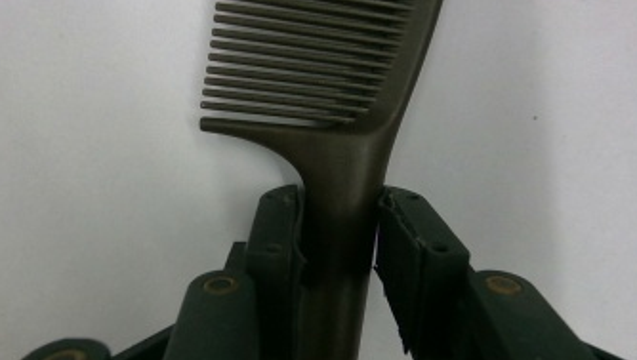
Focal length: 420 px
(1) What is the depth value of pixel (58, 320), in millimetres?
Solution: 102
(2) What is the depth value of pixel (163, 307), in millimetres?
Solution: 107
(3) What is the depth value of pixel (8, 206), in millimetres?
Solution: 94
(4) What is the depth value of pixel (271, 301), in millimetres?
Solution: 69
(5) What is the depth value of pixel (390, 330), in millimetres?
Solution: 123
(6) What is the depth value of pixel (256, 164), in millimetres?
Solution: 103
